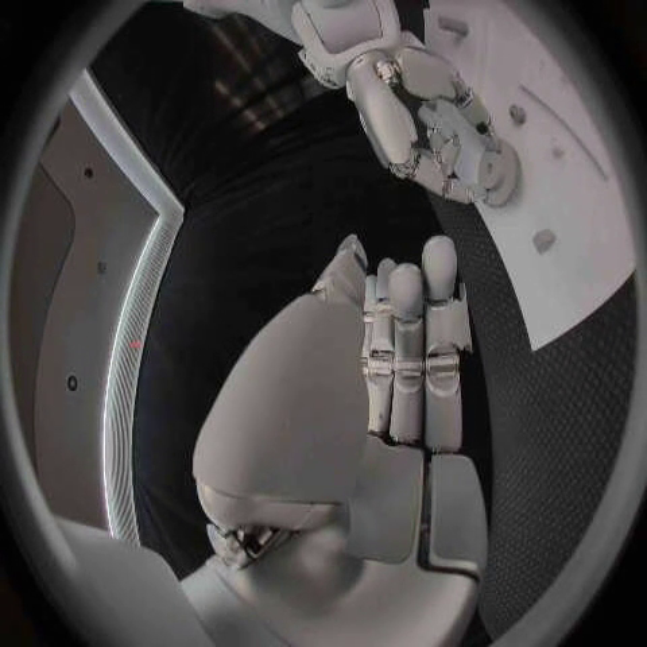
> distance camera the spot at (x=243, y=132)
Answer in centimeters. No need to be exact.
96 centimeters
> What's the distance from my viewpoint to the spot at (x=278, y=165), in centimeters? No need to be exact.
111 centimeters
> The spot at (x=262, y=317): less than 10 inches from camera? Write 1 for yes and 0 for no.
0
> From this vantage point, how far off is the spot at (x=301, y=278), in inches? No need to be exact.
30 inches
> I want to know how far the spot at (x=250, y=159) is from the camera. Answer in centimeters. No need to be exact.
114 centimeters
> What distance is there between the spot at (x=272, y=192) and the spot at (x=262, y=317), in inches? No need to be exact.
27 inches
